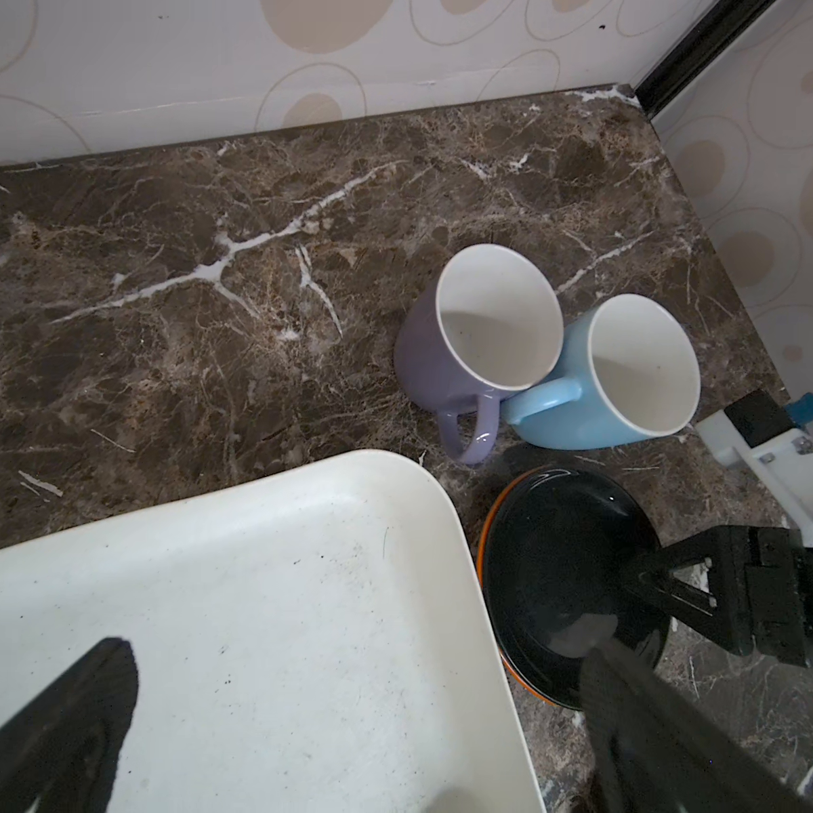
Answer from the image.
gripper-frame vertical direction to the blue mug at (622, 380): Down.
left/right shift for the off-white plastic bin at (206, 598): 9 cm left.
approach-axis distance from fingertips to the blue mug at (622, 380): 23 cm.
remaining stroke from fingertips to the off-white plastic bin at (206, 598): 13 cm.
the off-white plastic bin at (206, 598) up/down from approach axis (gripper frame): 13 cm down.
